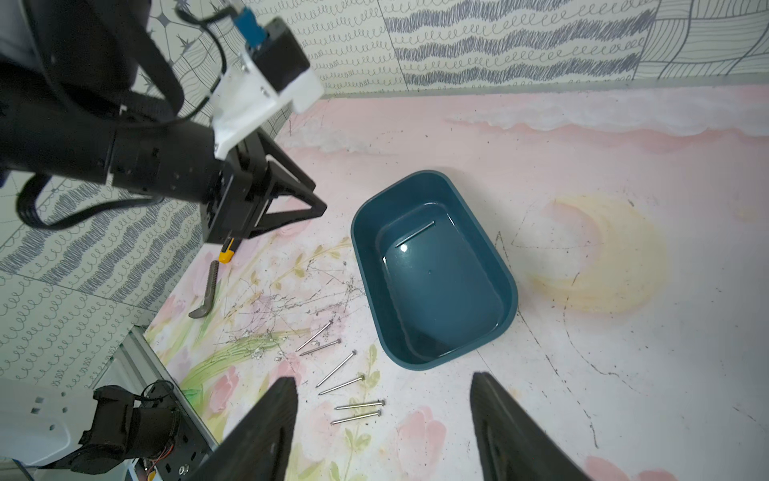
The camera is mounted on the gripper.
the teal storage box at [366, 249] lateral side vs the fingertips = left
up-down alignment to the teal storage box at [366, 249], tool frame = down by 0.119 meters
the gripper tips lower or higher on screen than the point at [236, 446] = higher
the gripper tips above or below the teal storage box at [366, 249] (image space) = below
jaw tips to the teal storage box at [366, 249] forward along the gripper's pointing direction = 0.304 meters
